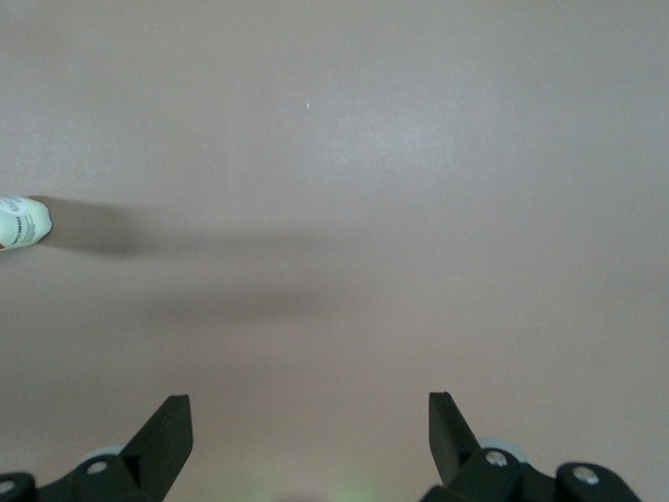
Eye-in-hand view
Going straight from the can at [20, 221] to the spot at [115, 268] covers 5.3 in.
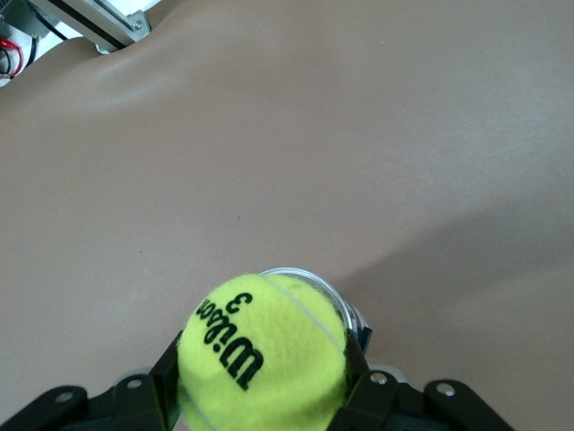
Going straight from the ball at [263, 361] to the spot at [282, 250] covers 10.5 in.
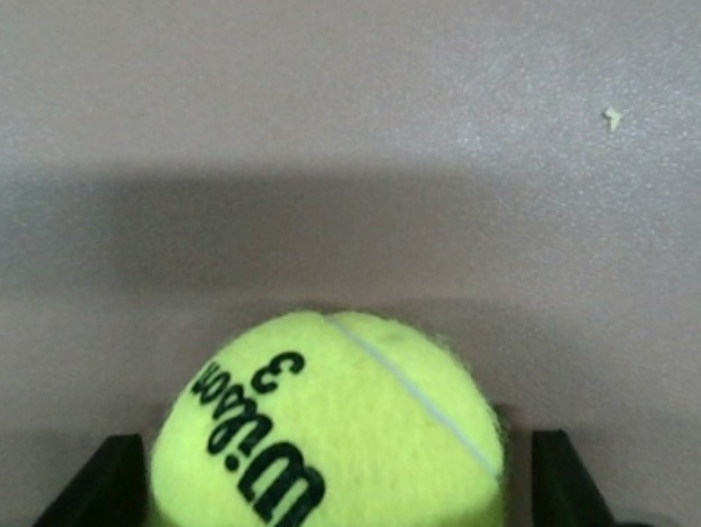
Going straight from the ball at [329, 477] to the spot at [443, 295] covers 2.2 in.
